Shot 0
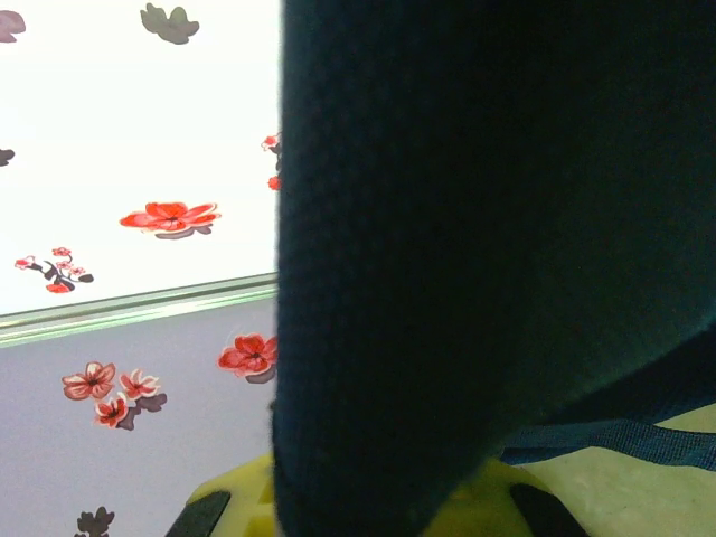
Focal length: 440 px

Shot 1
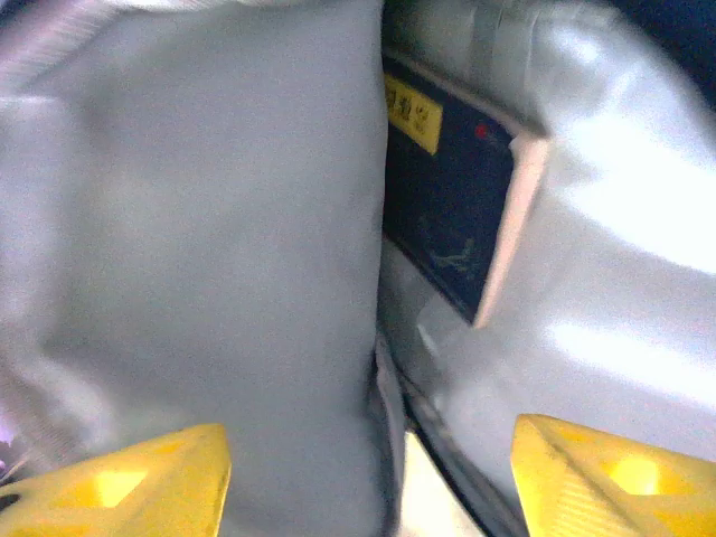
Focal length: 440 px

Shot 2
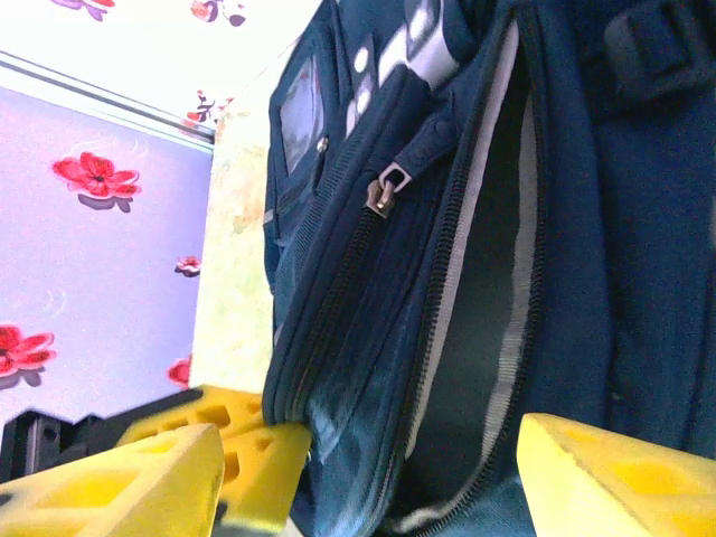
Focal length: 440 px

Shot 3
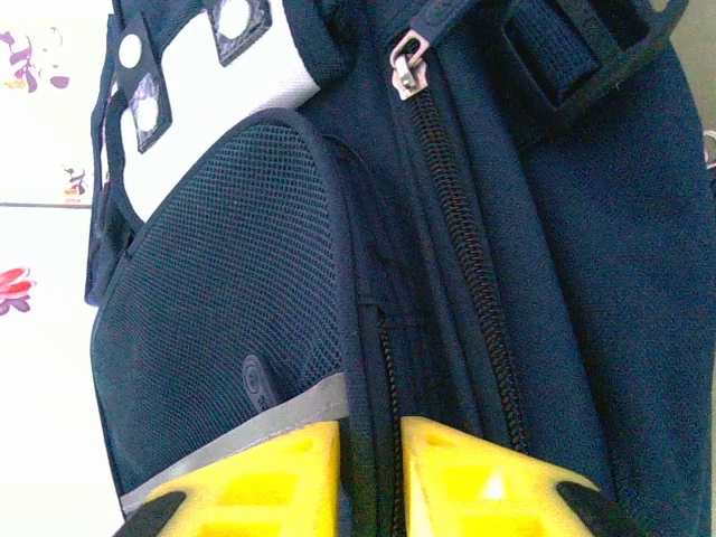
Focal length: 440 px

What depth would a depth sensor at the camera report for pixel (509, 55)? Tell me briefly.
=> Close to 12.8 centimeters.
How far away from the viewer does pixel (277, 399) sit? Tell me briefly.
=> Its depth is about 12.7 centimeters.
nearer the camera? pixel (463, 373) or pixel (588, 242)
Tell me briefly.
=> Going with pixel (463, 373).
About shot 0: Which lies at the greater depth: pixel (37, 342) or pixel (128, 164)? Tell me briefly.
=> It's pixel (37, 342).
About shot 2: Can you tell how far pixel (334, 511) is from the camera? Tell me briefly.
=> Close to 14.0 centimeters.
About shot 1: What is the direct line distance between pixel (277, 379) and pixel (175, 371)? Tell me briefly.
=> It's about 4.9 centimeters.
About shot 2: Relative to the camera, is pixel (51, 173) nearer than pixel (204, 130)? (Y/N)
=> Y
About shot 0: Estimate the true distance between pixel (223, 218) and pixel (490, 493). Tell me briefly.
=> My estimate is 57.6 centimeters.
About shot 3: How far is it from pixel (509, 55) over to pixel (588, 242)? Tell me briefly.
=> Just about 6.2 centimeters.
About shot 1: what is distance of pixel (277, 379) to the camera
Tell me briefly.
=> That's 21.3 centimeters.
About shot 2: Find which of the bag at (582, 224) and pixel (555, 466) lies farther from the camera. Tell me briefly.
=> The bag at (582, 224) is farther.
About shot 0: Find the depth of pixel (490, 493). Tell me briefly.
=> It's roughly 6.1 centimeters from the lens.
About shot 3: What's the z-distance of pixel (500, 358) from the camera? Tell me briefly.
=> 11.3 centimeters or so.
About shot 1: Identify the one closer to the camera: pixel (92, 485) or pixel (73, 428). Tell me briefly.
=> That would be pixel (92, 485).
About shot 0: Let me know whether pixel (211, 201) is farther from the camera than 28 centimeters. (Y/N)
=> Y
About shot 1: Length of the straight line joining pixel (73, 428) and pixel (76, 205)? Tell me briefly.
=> approx 8.0 centimeters
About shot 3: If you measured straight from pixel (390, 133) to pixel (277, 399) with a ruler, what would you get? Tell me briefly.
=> Looks like 8.7 centimeters.
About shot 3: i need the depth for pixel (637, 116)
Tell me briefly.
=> Depth: 13.1 centimeters.
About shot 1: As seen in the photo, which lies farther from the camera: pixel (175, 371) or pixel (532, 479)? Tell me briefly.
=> Pixel (175, 371) is further.
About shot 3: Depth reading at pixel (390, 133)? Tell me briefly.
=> About 13.4 centimeters.
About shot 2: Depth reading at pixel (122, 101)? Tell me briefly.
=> 67.7 centimeters.
